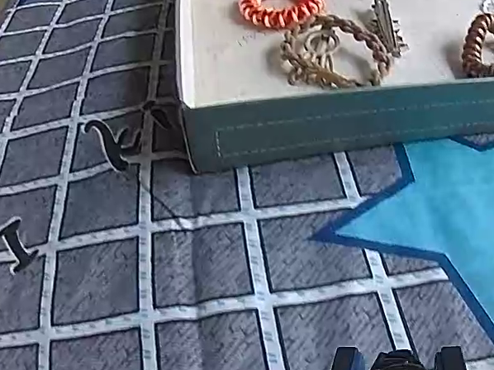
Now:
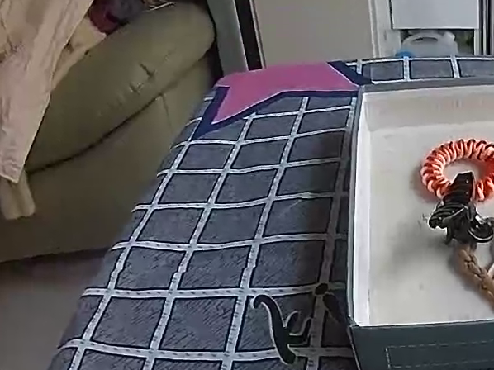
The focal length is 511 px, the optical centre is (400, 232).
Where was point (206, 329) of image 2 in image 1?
[40, 159]
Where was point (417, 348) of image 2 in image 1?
[245, 129]
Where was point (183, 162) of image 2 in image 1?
[10, 25]
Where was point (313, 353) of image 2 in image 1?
[145, 159]
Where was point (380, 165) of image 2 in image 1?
[201, 3]
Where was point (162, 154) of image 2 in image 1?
out of view
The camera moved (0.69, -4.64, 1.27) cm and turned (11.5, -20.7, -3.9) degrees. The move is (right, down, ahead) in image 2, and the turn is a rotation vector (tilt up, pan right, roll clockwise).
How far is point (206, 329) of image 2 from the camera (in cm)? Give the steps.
Same point in image 1: (40, 159)
Lens distortion: too large to triangulate
Estimated depth ≈ 23.7 cm
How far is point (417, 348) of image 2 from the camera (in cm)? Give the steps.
Same point in image 1: (245, 129)
Lens distortion: too large to triangulate
Estimated depth ≈ 19.3 cm
